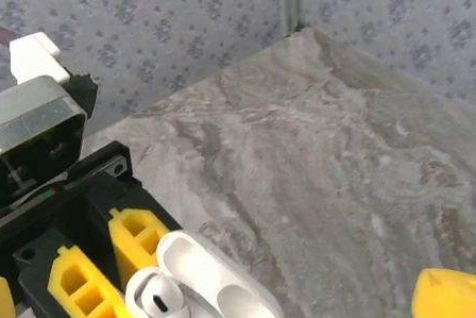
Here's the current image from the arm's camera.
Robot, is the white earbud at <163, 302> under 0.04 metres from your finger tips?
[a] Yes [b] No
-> [b] No
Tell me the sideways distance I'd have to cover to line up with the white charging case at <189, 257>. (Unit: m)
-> left by 0.008 metres
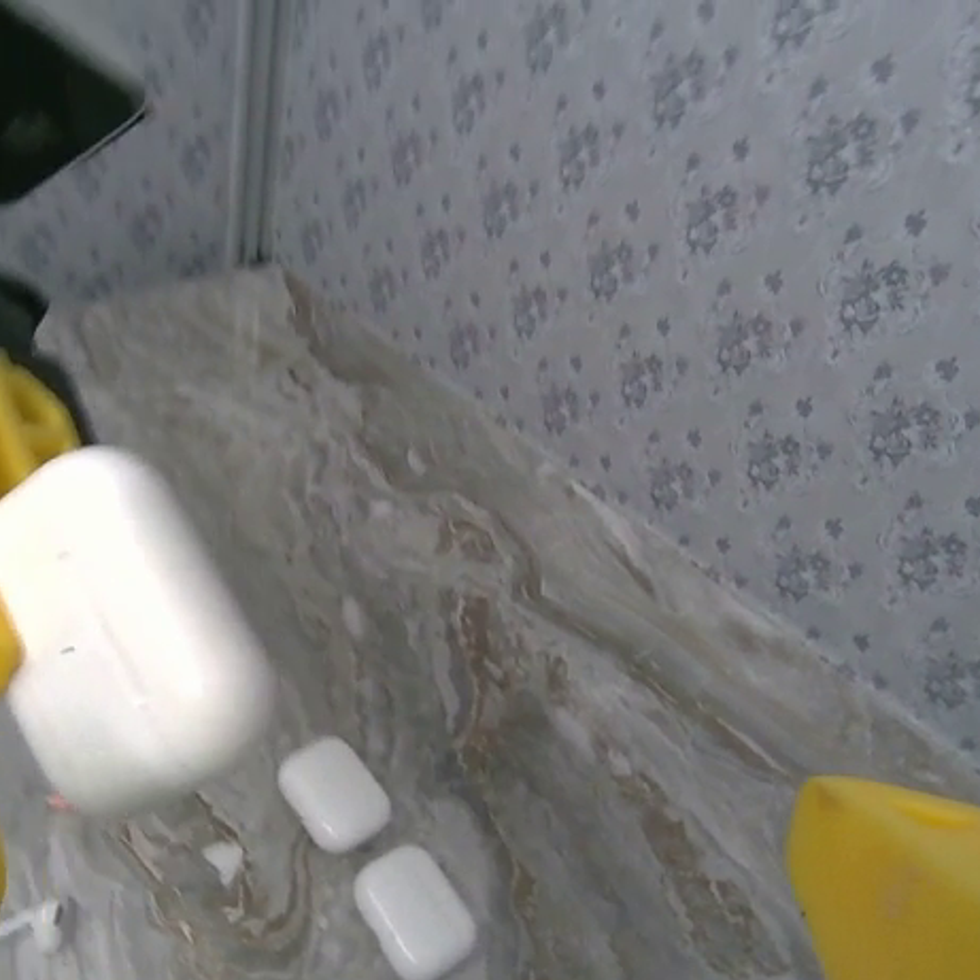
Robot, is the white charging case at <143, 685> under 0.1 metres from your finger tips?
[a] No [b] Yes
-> [b] Yes
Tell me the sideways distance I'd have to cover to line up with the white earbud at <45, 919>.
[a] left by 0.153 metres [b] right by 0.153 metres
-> [a] left by 0.153 metres
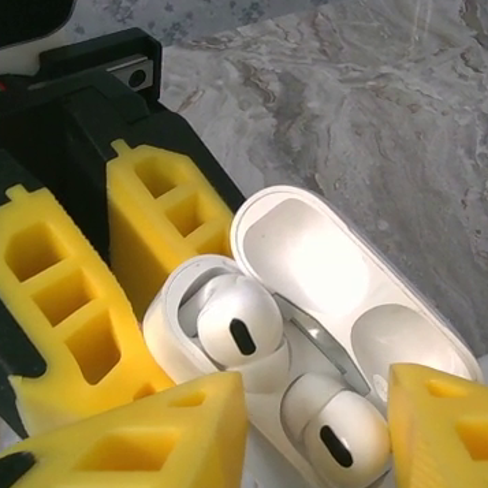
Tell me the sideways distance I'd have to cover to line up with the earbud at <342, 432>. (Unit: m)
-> right by 0.005 metres
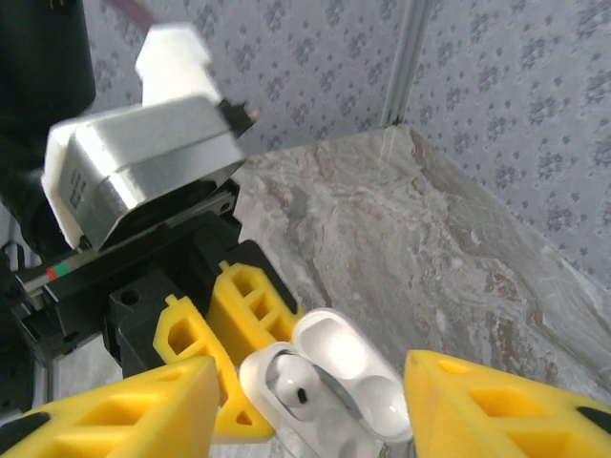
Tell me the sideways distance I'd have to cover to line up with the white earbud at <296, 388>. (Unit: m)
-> left by 0.004 metres
